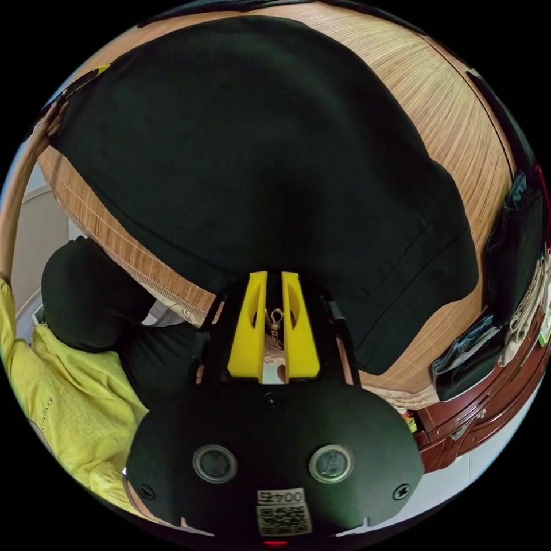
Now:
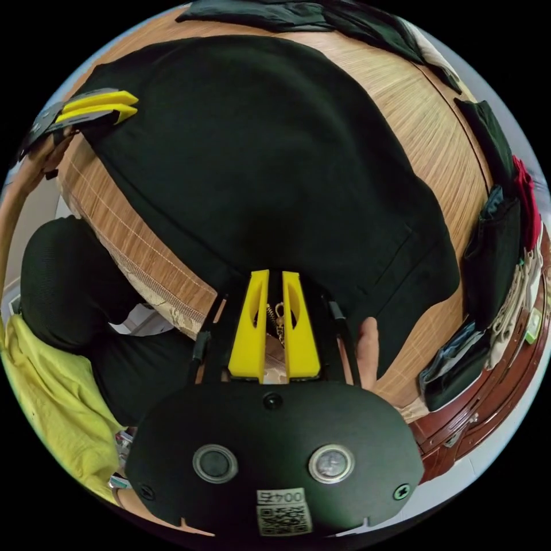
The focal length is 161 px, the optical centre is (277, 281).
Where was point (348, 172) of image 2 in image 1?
[345, 161]
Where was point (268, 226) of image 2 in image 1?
[258, 233]
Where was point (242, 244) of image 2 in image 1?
[235, 253]
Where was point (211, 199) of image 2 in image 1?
[198, 212]
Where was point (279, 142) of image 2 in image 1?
[259, 137]
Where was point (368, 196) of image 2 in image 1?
[372, 188]
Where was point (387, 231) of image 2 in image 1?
[396, 227]
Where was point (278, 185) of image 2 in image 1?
[264, 187]
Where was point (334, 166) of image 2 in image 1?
[327, 156]
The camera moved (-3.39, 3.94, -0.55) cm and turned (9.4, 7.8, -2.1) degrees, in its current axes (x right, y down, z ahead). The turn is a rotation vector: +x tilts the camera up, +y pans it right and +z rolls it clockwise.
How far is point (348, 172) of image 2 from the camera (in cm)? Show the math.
In image 1: (345, 161)
Lens distortion: too large to triangulate
Depth by eye ≈ 16.6 cm
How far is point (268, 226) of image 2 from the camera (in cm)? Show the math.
In image 1: (258, 233)
Lens distortion: small
Without the rotation = (258, 233) rotated by (-9.4, -7.8, 2.1) degrees = (238, 259)
Shift in y = 259 - 226 = 33 px
Pixels from centre = 259 - 281 = -22 px
Depth = (focal length * move down - pixels from centre * move ahead) / shift = (161 * 3.94 - (-22) * (-0.55)) / 33 = (634.34 - 12.1) / 33 = 622.24 / 33 = 18.9 cm
